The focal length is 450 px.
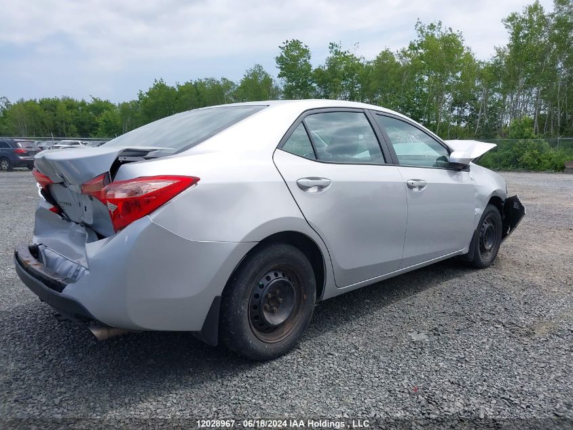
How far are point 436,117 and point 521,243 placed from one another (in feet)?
143

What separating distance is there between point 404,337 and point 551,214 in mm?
7024

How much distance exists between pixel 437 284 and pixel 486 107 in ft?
207

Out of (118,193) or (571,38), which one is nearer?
(118,193)

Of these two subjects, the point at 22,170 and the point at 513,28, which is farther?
the point at 513,28

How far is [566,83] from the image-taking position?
44.0 m

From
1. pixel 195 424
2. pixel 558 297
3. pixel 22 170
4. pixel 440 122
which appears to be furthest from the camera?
pixel 440 122

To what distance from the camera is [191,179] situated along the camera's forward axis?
233cm

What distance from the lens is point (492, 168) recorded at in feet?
85.5

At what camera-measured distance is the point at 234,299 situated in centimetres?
249

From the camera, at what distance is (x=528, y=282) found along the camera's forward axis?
4330mm

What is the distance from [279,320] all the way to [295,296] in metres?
0.18

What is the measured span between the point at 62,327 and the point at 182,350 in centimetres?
99

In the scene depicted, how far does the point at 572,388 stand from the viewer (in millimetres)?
2470

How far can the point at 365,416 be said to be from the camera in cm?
222

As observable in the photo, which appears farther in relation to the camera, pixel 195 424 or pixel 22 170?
pixel 22 170

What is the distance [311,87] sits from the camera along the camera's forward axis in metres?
45.2

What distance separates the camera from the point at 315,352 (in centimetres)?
288

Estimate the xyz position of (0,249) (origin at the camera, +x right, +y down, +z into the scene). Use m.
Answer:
(-3.50, 0.42, 5.55)

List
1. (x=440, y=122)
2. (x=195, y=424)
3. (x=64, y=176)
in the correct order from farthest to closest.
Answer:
1. (x=440, y=122)
2. (x=64, y=176)
3. (x=195, y=424)

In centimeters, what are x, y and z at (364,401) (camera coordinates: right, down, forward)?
(40, 96, 234)

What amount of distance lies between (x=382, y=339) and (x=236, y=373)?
105cm

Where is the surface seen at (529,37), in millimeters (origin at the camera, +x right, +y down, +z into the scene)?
(21014, -15400, 39296)
